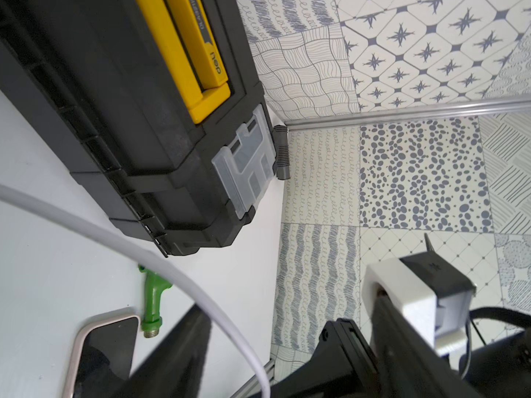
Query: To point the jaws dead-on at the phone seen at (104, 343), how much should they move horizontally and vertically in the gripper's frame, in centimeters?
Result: The in-plane displacement from the gripper axis to the phone seen at (104, 343) amounts to 23.4 centimeters to the left and 22.8 centimeters down.
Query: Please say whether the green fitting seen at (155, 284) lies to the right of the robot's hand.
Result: no
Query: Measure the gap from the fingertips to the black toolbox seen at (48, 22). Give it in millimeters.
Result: Around 234 millimeters, I'd say.
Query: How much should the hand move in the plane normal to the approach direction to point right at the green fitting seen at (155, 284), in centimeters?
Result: You'd move 20.0 centimeters to the left and 21.1 centimeters down.
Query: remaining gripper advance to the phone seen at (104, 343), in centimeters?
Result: Close to 12.1 centimeters.
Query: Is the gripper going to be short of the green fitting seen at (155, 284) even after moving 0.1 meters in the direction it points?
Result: yes
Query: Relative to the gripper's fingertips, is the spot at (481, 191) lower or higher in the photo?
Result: The spot at (481, 191) is higher in the photo.
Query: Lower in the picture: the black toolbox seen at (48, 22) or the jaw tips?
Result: In the picture, the jaw tips appear lower than the black toolbox seen at (48, 22).
